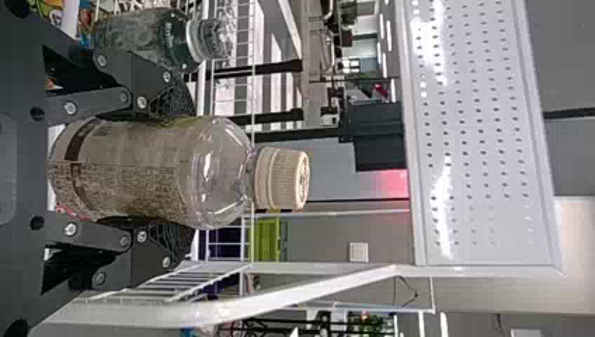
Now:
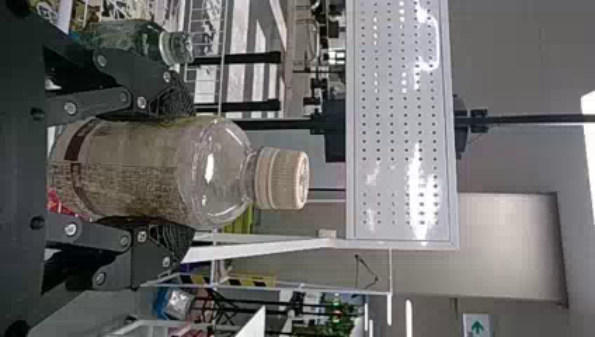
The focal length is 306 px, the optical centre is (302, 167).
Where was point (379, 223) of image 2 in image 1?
[456, 245]
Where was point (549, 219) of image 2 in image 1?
out of view
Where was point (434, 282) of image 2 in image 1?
[479, 297]
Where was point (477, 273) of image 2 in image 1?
[528, 285]
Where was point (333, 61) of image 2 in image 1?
[347, 69]
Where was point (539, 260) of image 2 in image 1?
out of view
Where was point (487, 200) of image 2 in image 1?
hidden
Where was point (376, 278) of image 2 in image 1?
[416, 294]
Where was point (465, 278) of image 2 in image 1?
[514, 292]
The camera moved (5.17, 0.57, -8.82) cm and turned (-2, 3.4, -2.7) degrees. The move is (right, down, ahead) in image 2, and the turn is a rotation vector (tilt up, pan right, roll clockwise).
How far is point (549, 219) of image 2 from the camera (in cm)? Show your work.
Same point in image 1: out of view, so can't triangulate
Depth by eye: about 199.6 cm
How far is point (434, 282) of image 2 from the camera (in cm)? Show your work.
Same point in image 1: (479, 297)
Lens distortion: small
Without the rotation = (479, 297) rotated by (2, -3.4, 2.7) degrees = (448, 288)
Shift in x = 448 - 434 = 14 px
Pixels from centre = 448 - 302 = 146 px
Depth = (focal length * move right - pixels from centre * move ahead) / shift = (306 * 5.17 - 146 * (-8.82)) / 14 = (1582.02 - (-1287.72)) / 14 = 2869.74 / 14 = 205.0 cm
